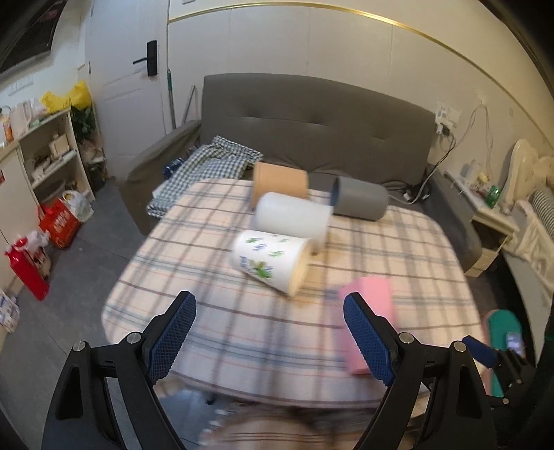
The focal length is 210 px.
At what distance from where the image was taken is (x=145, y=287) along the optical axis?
0.249 metres

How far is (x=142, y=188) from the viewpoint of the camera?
28.72 inches

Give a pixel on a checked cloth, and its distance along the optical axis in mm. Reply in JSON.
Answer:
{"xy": [207, 166], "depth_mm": 816}

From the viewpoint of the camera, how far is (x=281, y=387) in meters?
0.175

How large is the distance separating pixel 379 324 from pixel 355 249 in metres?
0.264

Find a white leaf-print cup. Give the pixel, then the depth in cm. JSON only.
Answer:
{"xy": [269, 261], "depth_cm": 23.0}

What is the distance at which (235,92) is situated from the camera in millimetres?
838

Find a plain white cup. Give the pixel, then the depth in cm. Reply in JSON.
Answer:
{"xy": [292, 219], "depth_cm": 27.8}

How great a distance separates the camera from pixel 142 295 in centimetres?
23.9

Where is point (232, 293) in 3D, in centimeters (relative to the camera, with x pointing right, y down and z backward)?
(-4.6, 7.1, -25.7)

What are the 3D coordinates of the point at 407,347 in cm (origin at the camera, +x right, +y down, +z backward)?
(5.4, 4.3, -6.2)

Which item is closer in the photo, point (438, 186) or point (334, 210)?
point (334, 210)

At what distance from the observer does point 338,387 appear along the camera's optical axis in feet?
0.570

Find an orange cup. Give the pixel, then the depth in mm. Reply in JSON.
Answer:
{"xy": [279, 183], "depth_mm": 329}

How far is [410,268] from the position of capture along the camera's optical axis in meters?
0.297

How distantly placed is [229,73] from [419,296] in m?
1.127

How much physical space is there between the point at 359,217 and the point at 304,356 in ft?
0.919

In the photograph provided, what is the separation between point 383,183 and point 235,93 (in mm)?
828

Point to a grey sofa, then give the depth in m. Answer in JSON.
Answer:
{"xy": [312, 138], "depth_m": 0.885}

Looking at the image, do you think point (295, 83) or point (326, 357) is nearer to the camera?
point (326, 357)

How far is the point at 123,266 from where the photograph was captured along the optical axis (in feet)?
2.902

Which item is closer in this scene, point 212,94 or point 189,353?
point 189,353

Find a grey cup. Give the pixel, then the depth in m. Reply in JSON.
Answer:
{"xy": [360, 203], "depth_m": 0.347}
